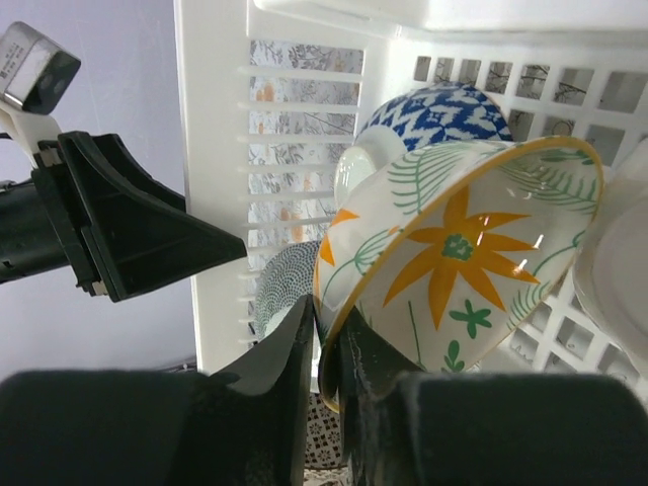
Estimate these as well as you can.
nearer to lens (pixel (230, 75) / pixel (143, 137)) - pixel (230, 75)
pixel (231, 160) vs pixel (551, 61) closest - pixel (551, 61)
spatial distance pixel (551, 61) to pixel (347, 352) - 15.3 centimetres
